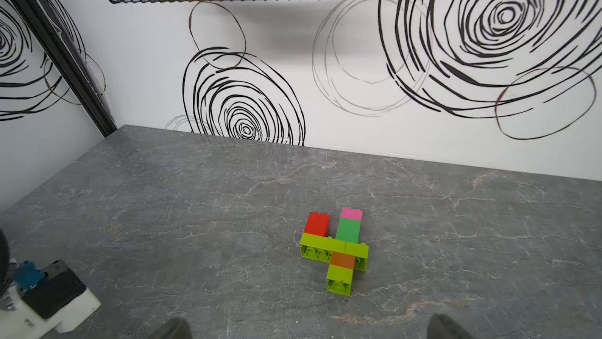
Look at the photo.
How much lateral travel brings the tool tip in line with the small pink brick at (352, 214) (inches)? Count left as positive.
-2.6
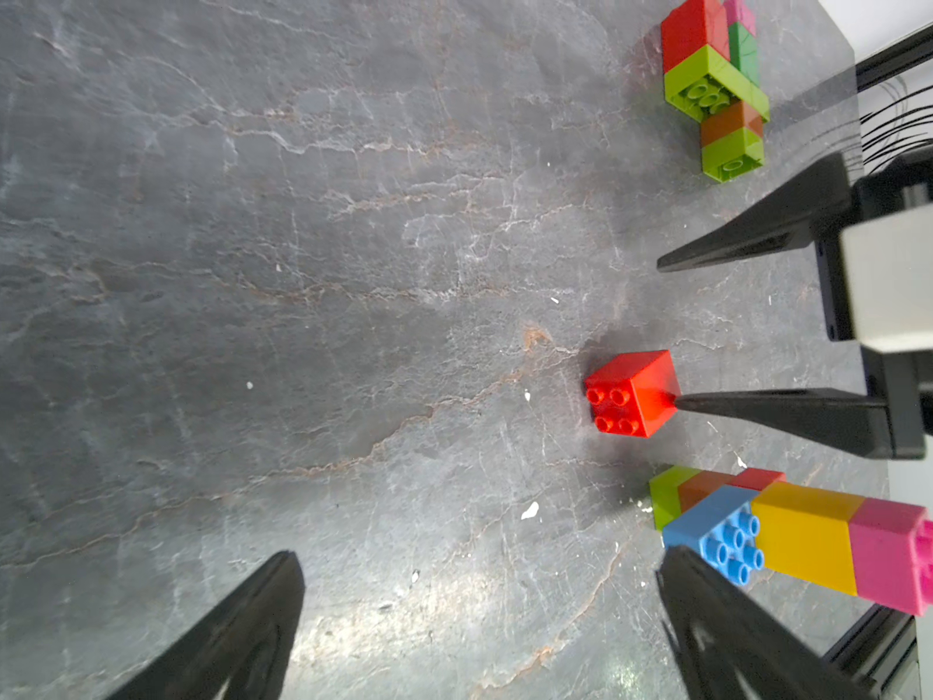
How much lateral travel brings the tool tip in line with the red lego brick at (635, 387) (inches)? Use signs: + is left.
-3.1
